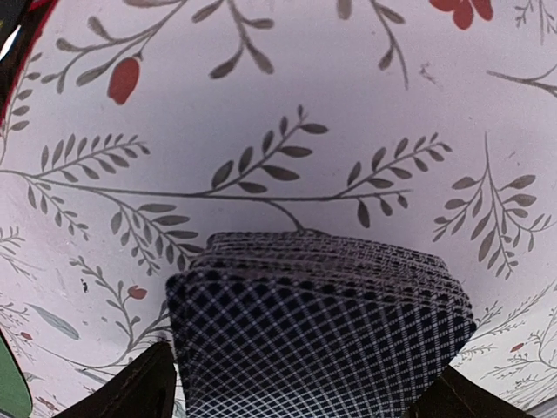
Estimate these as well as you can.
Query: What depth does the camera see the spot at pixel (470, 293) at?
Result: 86 mm.
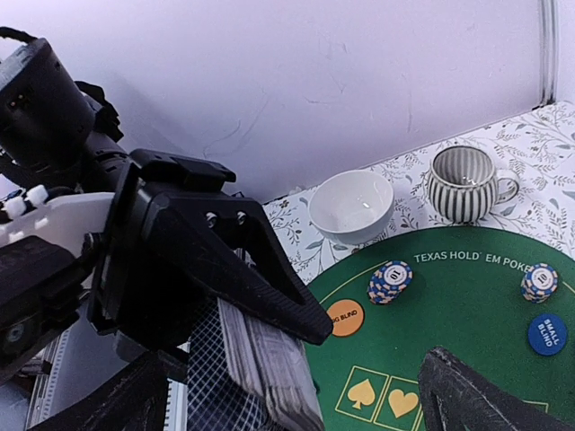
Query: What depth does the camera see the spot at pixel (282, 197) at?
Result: 596 mm.
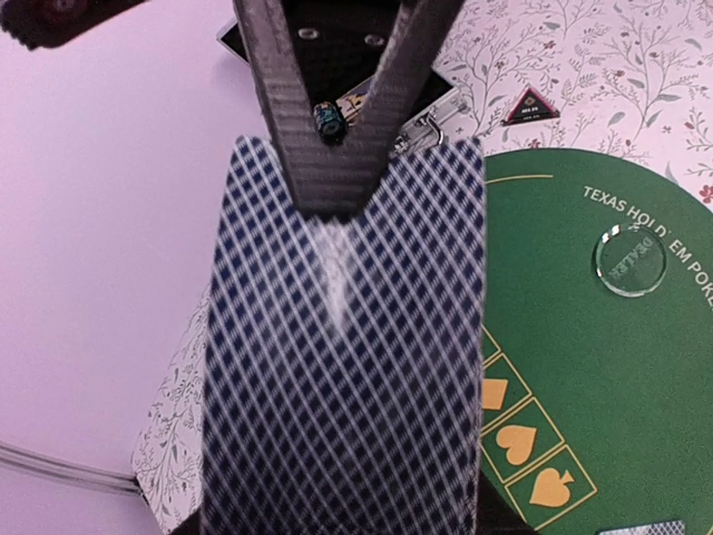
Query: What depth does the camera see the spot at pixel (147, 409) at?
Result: 577 mm.
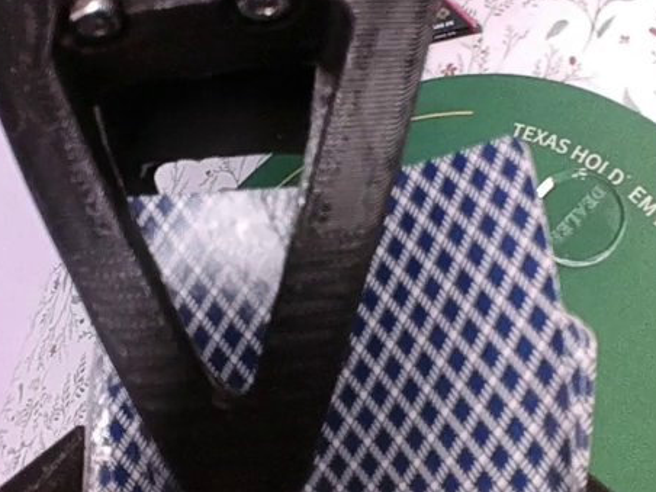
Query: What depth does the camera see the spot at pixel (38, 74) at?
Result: 45 mm.
